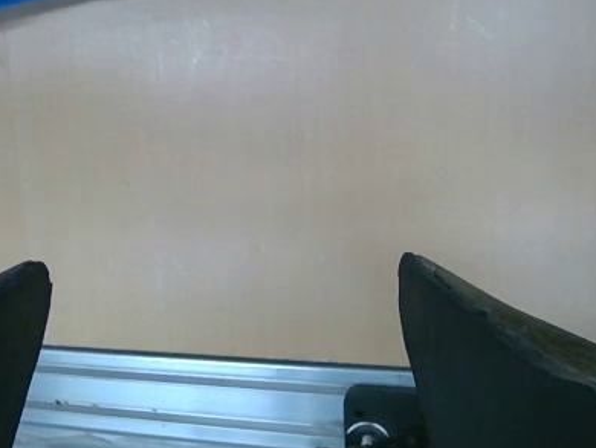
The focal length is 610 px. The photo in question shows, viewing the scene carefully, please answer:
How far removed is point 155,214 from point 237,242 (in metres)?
0.060

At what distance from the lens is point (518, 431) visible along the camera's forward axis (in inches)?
3.30

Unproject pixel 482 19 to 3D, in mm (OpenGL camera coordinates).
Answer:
(103, 115, -343)

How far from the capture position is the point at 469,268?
1.204ft

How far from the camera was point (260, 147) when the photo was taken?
379 mm

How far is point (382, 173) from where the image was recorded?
0.367 m

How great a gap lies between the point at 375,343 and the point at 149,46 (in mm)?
238

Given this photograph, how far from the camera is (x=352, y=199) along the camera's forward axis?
0.373 m

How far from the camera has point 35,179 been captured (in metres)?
0.413

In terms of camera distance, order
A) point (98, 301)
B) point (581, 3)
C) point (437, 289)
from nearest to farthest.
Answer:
point (437, 289), point (581, 3), point (98, 301)

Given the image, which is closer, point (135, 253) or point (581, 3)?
point (581, 3)

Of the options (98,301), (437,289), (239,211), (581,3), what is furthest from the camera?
(98,301)

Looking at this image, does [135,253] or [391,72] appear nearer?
[391,72]

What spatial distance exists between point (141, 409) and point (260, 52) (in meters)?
0.260

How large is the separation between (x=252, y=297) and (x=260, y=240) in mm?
38

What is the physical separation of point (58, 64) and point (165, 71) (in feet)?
0.261

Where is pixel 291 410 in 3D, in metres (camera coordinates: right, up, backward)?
(-0.005, -0.122, -0.404)

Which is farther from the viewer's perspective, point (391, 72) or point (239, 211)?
point (239, 211)

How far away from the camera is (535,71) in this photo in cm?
34.2

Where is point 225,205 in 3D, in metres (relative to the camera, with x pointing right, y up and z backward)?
(-0.047, 0.012, -0.389)

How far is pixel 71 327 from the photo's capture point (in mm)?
429

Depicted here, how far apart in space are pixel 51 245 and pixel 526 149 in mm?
318

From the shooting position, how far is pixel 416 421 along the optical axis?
391 millimetres
